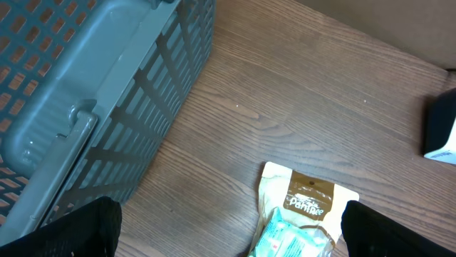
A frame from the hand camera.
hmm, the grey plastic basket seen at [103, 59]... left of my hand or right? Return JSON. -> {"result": "left"}
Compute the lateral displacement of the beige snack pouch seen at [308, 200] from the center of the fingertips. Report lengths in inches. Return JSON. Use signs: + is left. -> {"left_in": -4.8}
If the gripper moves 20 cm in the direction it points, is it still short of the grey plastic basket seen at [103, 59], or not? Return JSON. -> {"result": true}
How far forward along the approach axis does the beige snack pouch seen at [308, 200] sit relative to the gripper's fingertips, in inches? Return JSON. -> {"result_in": 7.8}
